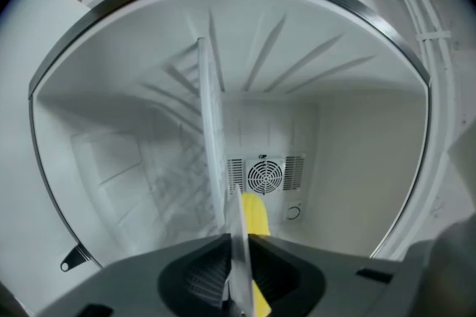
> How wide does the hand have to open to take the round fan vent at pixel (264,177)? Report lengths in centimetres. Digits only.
7.8
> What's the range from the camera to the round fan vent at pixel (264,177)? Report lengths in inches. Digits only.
10.9
